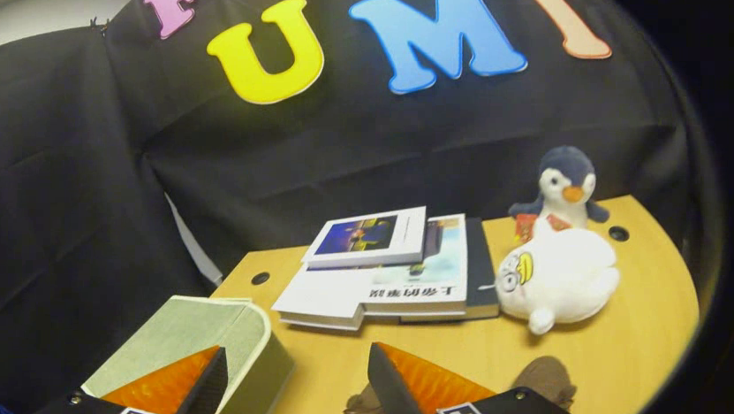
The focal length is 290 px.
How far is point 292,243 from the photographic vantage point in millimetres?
845

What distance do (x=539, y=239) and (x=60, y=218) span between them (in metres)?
1.092

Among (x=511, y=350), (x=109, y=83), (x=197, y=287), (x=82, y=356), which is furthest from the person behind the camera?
(x=197, y=287)

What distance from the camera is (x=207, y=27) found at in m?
0.538

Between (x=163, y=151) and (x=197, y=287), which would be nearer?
(x=163, y=151)

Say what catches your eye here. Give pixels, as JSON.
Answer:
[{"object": "light wooden table", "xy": [617, 348]}, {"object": "penguin plush", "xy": [564, 184]}, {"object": "pale green storage box", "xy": [246, 348]}, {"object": "white plush toy", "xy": [560, 277]}, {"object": "brown material", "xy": [542, 379]}]

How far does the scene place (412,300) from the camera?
0.391 m

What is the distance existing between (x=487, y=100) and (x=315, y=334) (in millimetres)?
656

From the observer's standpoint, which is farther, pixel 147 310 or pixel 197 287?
pixel 197 287

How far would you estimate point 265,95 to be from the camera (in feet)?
2.082

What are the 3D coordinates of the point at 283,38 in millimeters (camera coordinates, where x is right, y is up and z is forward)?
(-169, 476, 554)

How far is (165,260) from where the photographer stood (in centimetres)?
80.3

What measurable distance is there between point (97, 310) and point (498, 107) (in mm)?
1261

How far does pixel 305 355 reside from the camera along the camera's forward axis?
411 mm

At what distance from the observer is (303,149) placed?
27.56 inches

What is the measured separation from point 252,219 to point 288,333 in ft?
1.565

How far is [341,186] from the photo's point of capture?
0.732 m

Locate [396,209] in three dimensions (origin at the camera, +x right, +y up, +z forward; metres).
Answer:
(0.076, -0.006, 0.735)
